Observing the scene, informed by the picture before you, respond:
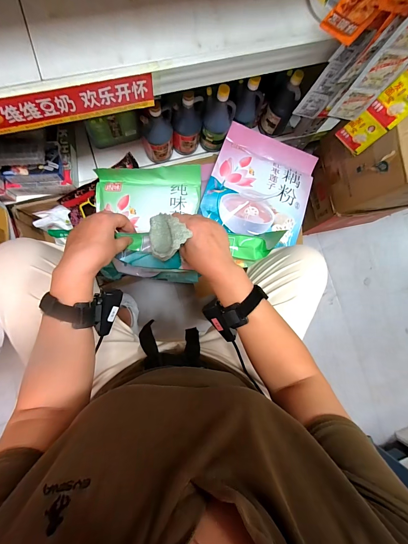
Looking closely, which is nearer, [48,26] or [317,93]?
[48,26]

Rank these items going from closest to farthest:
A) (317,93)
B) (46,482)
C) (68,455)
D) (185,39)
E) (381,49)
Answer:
(46,482) < (68,455) < (381,49) < (185,39) < (317,93)

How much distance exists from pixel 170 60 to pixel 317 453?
0.613m

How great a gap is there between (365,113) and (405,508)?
66.3cm

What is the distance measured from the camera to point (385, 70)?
0.464 meters

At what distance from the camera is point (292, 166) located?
781mm

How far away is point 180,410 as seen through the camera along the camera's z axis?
0.902 feet

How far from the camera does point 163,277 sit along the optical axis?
726mm

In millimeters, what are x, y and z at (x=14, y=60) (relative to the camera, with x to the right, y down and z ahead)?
(-315, -350, 443)

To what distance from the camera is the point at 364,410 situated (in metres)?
0.991

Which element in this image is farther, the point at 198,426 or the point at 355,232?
the point at 355,232

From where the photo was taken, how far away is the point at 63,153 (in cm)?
73.2

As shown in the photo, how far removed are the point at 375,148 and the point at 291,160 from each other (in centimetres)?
22.7

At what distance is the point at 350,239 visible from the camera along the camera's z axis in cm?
104.9

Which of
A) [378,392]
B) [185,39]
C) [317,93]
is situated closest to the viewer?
[185,39]

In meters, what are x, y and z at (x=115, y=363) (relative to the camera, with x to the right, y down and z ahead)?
(-0.166, 0.171, 0.499)

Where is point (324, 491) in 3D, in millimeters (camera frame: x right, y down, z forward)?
(95, 174, 212)

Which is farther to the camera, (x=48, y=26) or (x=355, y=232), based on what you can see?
(x=355, y=232)

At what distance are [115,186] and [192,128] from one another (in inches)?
10.55

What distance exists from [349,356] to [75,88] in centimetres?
116.3

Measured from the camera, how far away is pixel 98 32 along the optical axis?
468 millimetres

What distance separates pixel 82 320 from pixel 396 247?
1176 mm

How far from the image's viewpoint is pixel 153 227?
41.6cm
